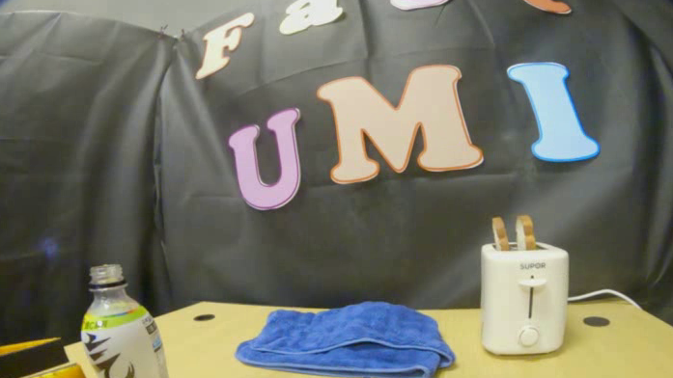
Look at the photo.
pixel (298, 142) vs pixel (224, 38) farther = pixel (224, 38)
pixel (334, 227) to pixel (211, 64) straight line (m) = 0.971
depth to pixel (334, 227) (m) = 0.835
